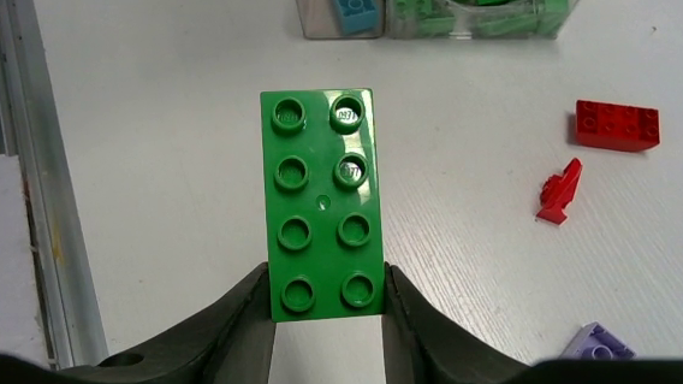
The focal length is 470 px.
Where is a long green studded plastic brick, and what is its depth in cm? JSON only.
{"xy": [321, 189], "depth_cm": 13.0}
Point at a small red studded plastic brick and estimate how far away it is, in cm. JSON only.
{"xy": [616, 126], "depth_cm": 37.0}
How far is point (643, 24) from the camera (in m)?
0.425
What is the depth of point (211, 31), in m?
0.448
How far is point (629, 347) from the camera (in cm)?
33.0
